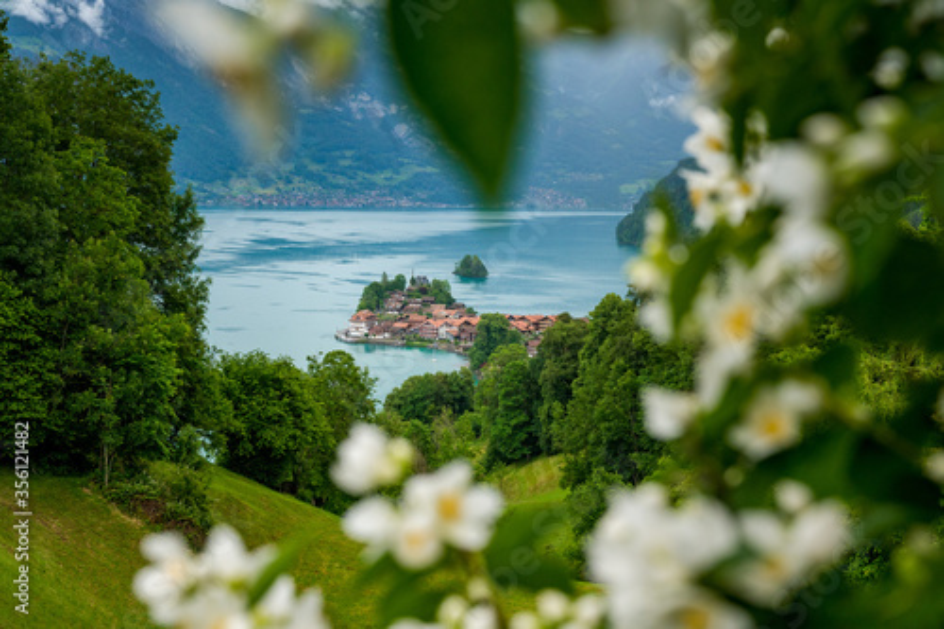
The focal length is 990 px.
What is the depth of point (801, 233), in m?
0.295
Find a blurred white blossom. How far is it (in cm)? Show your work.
Location: (427, 518)
Opposite edges: (348, 535), (501, 499)
Size in pixels = sqrt((501 - 348)^2 + (535 - 499)^2) = 157 px
Actual size: about 4.8 cm
Depth = focal length * actual size / size in pixels = 990 * 4.8 / 157 = 30.3 cm
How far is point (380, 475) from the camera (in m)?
0.304
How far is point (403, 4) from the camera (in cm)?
28.9
